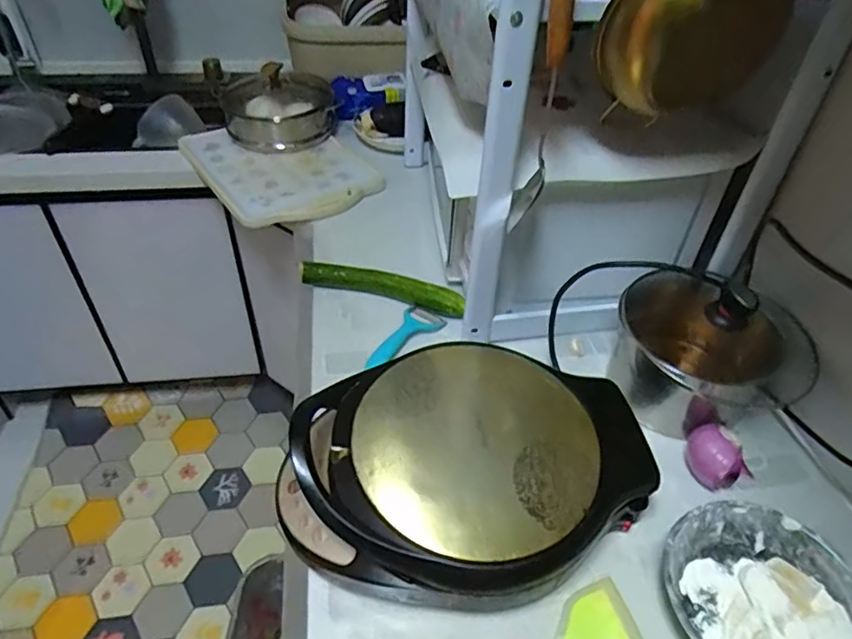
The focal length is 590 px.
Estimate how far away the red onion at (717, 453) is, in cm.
66.5
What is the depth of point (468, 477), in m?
0.55
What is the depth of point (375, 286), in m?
0.86
